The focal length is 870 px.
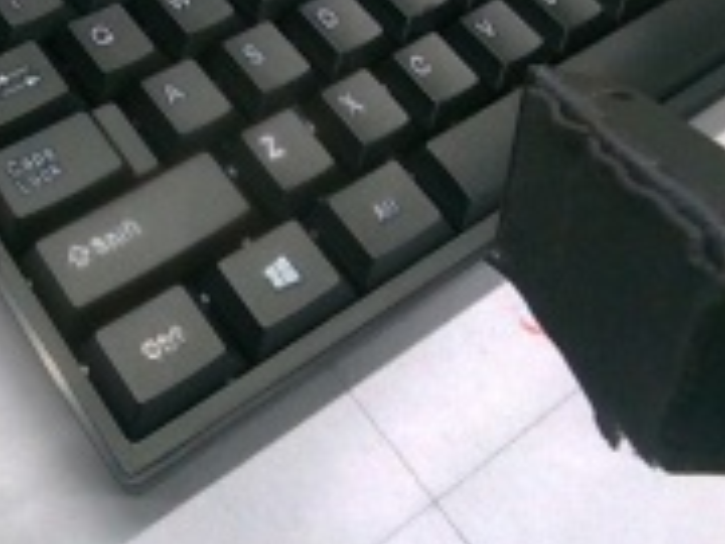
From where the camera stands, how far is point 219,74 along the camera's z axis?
0.168m

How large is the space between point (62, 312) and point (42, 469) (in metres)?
0.027

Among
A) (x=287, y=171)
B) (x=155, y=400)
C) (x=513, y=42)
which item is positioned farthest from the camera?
(x=513, y=42)

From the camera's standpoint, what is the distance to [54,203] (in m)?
0.144

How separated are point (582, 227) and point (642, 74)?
0.357 feet

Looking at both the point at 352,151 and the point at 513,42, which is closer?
the point at 352,151

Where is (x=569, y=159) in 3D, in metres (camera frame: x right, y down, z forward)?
(0.022, -0.012, 0.100)

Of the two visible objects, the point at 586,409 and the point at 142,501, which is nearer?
the point at 142,501

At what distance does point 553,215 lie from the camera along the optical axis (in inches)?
4.08

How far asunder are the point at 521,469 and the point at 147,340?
0.233ft

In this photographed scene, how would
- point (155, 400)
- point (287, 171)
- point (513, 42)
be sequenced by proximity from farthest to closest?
point (513, 42) > point (287, 171) > point (155, 400)

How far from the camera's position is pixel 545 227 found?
0.106 metres

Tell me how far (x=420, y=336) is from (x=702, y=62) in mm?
89

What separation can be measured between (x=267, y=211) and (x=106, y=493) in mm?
56

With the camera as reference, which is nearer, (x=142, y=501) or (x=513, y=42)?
(x=142, y=501)

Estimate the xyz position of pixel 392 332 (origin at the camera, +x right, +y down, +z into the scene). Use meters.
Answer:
(0.005, 0.011, 0.171)

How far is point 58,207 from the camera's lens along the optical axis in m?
0.145

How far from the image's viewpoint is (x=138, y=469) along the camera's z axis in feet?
0.433

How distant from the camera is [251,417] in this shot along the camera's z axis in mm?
156

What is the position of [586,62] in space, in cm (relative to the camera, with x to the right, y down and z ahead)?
(4.6, -4.4, 19.2)

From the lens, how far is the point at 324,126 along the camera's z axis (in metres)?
0.169

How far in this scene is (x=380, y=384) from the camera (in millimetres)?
165
